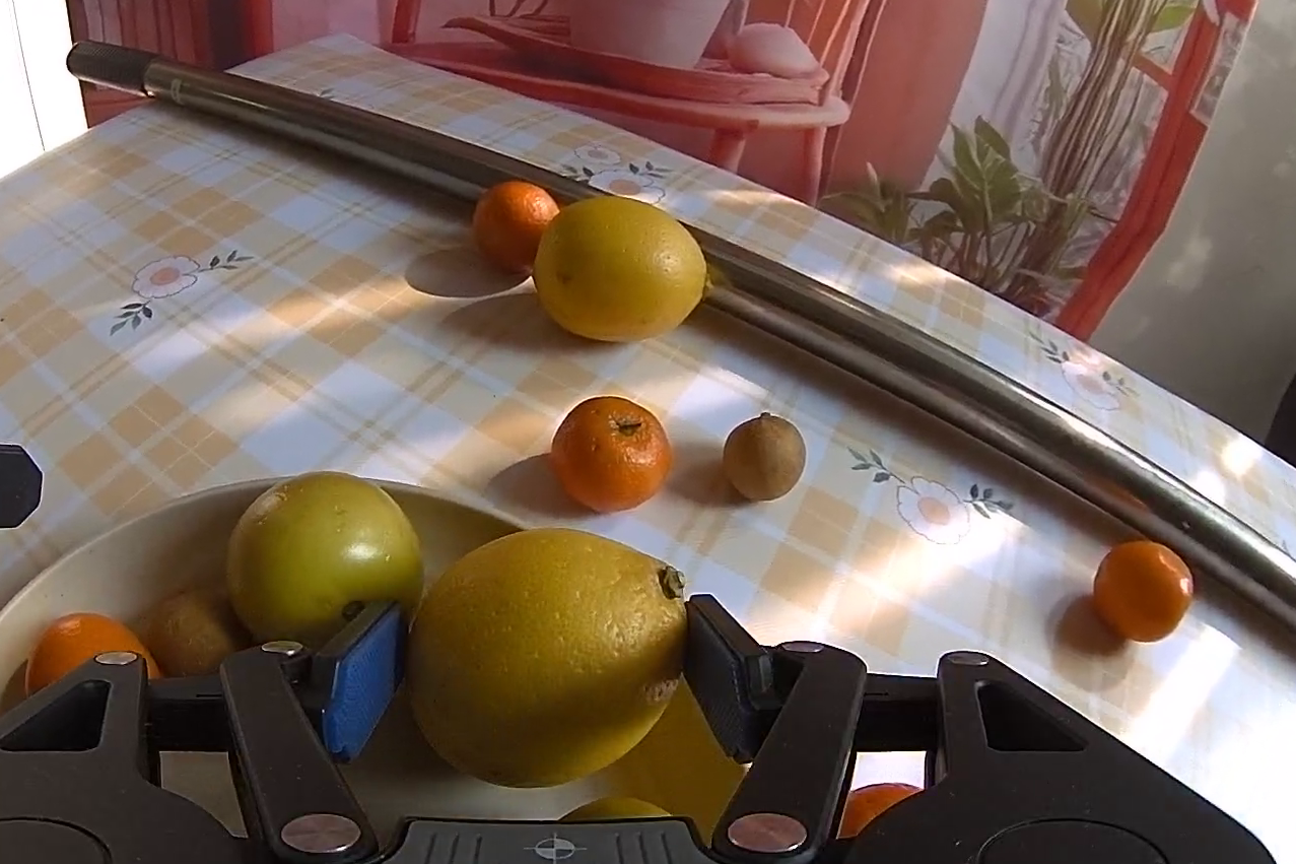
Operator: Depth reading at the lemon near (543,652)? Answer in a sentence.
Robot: In camera coordinates, the lemon near (543,652) has a depth of 0.119 m.
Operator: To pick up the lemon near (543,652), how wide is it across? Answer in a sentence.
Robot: The real-world width of the lemon near (543,652) is close to 0.048 m.
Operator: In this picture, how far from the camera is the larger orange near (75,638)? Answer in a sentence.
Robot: The camera's distance to the larger orange near (75,638) comes out to 0.148 m.
